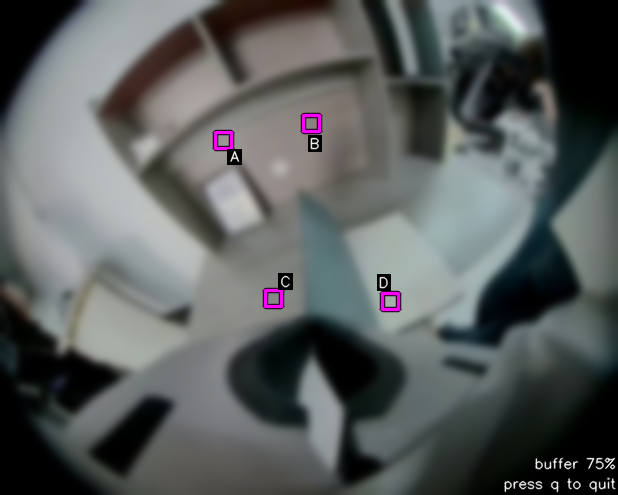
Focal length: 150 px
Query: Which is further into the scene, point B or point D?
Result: Point B
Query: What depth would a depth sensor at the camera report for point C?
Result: About 11.2 in
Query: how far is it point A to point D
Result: About 21.6 in
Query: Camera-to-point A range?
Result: About 12.6 in
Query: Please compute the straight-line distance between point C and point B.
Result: About 18.8 in
